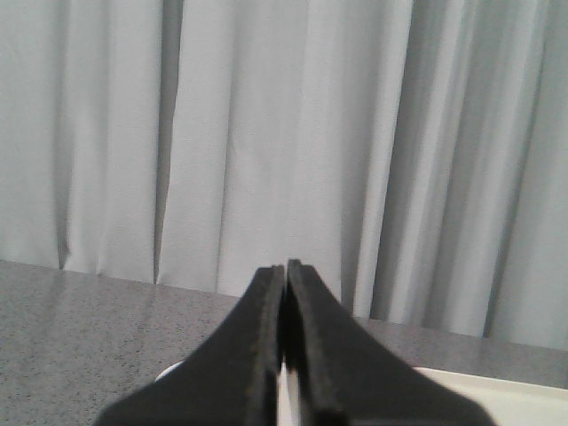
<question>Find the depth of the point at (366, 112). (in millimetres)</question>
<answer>648</answer>
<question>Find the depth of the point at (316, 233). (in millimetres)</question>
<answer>639</answer>
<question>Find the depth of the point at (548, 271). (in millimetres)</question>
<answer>655</answer>
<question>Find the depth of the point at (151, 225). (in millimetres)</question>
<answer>638</answer>
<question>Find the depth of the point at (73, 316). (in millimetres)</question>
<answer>490</answer>
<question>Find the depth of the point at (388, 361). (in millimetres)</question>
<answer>71</answer>
